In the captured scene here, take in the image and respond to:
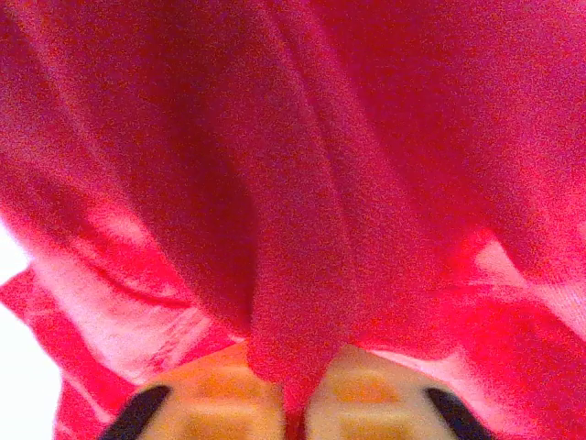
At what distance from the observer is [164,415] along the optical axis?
0.185ft

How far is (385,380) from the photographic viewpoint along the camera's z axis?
6.9cm

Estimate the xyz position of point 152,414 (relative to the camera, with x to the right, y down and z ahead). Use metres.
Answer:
(-0.022, 0.031, 0.057)

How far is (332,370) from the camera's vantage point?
0.07m

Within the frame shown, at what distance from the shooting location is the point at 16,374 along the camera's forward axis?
0.23 meters

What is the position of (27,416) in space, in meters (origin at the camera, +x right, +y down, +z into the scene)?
(-0.161, 0.120, 0.219)

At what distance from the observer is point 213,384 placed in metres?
0.07

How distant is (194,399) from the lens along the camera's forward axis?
0.06 metres

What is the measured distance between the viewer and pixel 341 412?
2.30 inches

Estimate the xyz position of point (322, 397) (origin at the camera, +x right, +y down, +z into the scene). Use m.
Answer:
(0.005, 0.031, 0.062)

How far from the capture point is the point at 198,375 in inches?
2.70

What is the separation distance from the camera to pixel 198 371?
70 millimetres

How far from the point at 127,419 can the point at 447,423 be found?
0.05 m
